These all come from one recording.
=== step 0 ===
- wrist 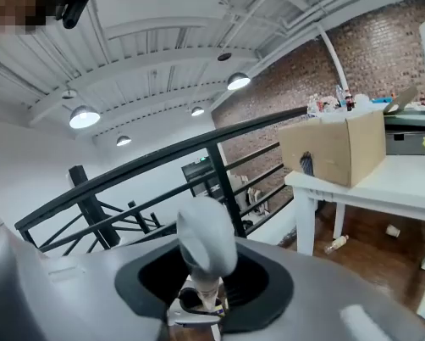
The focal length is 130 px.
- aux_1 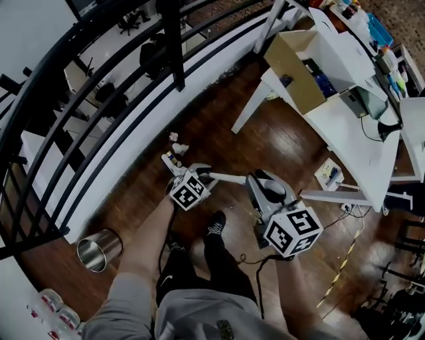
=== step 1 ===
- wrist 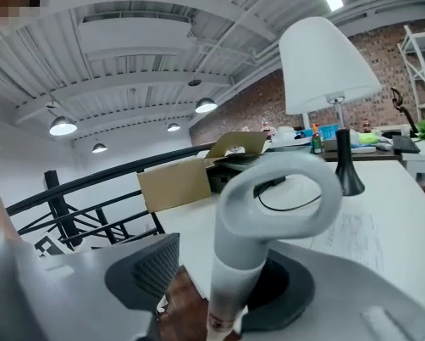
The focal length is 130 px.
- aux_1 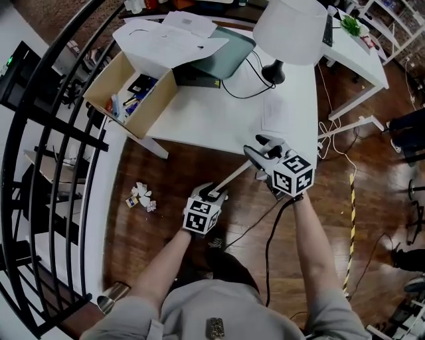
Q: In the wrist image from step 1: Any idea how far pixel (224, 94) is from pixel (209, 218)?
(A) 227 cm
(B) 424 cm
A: (B)
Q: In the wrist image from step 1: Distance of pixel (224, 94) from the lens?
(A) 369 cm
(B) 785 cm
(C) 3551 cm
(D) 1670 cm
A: (A)
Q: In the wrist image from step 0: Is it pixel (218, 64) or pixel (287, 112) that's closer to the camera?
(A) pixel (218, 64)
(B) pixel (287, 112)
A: (B)
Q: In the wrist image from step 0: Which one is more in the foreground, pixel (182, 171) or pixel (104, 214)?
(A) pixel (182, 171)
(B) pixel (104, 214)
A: (B)
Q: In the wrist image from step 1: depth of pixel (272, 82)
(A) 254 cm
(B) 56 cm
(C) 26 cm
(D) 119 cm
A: (A)
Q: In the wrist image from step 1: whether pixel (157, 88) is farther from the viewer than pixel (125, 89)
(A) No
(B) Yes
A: (B)
